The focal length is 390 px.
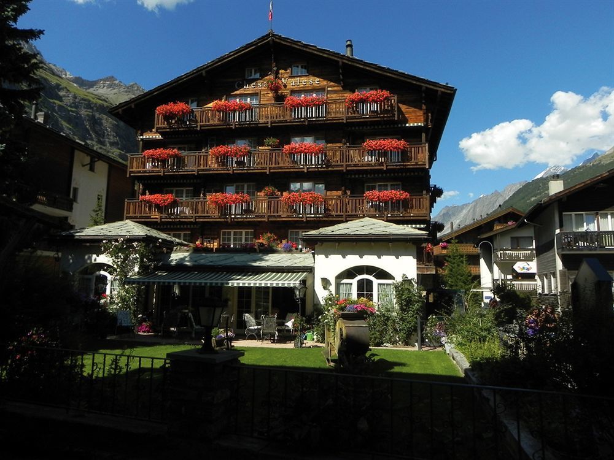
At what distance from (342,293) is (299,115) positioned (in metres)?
12.3

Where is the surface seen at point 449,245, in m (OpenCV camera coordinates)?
(15.82, 1.67, 43.62)

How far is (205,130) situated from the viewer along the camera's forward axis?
24797mm

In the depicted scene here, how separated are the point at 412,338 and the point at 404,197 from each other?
908 cm

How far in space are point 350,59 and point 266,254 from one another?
41.9ft

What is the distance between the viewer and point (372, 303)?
582 inches

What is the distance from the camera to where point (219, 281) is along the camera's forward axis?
1564 cm

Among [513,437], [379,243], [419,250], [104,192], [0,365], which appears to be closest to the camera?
[513,437]

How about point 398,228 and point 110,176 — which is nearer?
point 398,228

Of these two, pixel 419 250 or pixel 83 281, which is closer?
pixel 83 281

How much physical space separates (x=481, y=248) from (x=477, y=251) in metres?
0.75

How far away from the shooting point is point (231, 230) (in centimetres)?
2395

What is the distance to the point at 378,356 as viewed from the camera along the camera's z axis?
11656 millimetres

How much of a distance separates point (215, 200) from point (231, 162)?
2.74 metres

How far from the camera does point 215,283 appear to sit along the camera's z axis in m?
15.6

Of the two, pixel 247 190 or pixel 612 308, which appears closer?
pixel 612 308

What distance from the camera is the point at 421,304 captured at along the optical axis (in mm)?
14445

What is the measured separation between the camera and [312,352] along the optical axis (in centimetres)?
1252

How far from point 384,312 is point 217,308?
10.4 meters

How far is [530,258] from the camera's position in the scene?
121 feet

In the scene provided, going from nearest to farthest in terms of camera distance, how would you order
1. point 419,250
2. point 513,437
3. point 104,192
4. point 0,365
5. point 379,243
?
1. point 513,437
2. point 0,365
3. point 379,243
4. point 419,250
5. point 104,192

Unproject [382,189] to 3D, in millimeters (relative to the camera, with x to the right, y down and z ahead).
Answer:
(4444, -2357, 23078)

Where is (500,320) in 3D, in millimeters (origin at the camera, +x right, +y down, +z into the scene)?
(5525, 2591, 11266)
